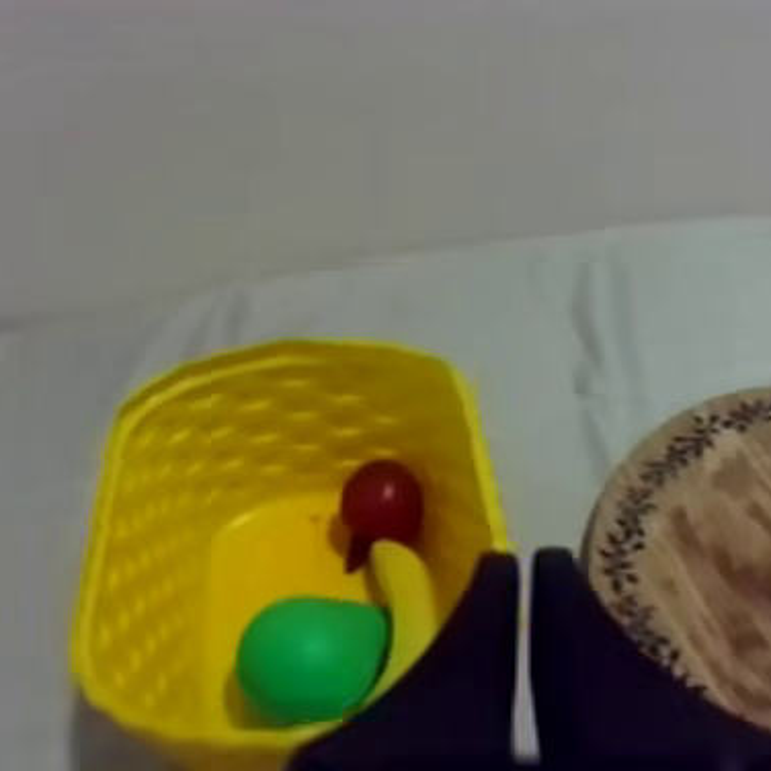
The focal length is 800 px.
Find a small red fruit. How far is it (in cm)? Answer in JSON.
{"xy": [380, 505], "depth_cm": 43.4}
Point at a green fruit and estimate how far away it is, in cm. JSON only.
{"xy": [312, 646], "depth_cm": 33.9}
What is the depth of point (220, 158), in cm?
60.8
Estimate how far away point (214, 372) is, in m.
0.42
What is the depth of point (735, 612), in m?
0.40
